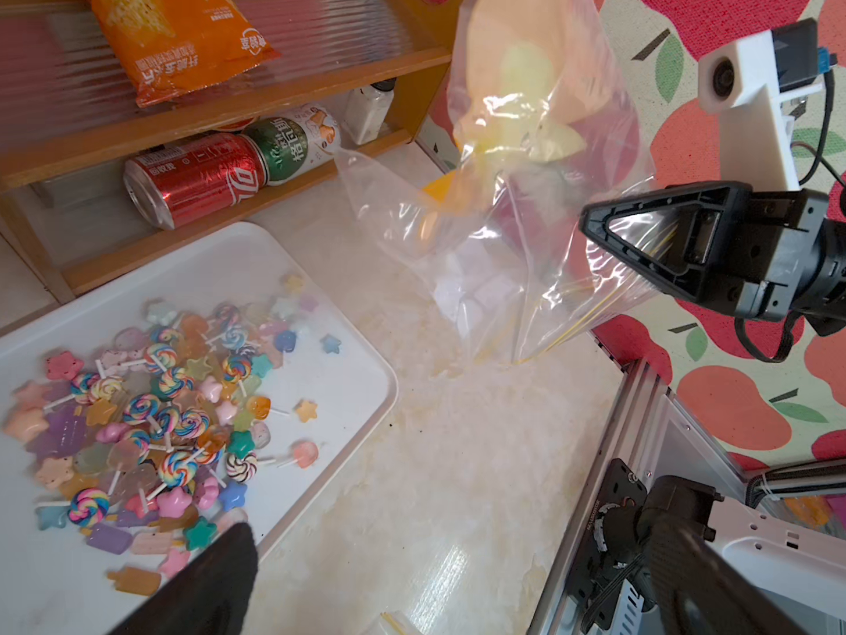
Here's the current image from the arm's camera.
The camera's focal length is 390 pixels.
(1) Self-check: in my camera frame, up or down to aim at the red can at (193,180)? Use a full sentence.
Solution: As shown by the wrist cam, the gripper reaches the red can at (193,180) in aim by moving up.
(2) For alignment with the white tray at (10,582), how should the TCP move across and up or down in its own frame, in millimeters? Use a full sentence.
Solution: Depth aside, aligning with the white tray at (10,582) needs a move of 308 mm left and 192 mm down.
(3) From the fingertips, how far forward (along the gripper axis) is the white tray at (10,582), in millimeters? Use a full sentence.
Solution: For the fingertips to be even with the white tray at (10,582), the arm must advance 104 mm.
(4) Side of the red can at (193,180) with respect to the end effector: left or right? Use a full sentence.
Solution: The red can at (193,180) lies to the gripper's left.
